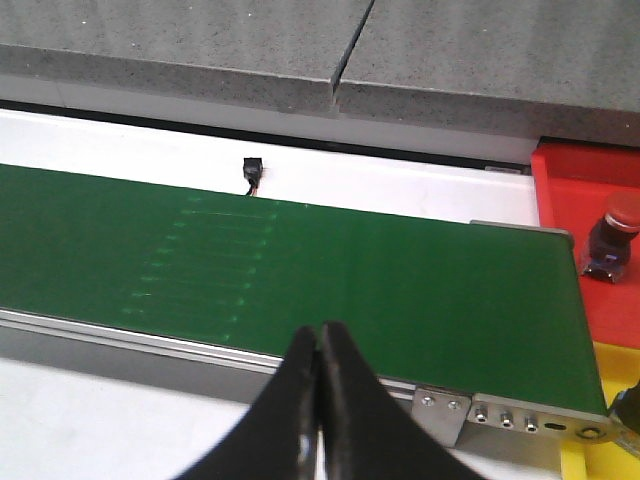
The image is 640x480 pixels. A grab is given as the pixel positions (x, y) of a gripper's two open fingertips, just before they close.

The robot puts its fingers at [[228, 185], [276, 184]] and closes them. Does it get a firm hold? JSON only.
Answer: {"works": false, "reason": "slips"}

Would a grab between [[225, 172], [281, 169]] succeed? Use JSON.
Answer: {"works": true}

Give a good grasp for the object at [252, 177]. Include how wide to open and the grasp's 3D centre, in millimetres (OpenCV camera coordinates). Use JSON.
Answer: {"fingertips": [[238, 174], [269, 172]], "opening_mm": 35, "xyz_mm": [-71, -62, 556]}

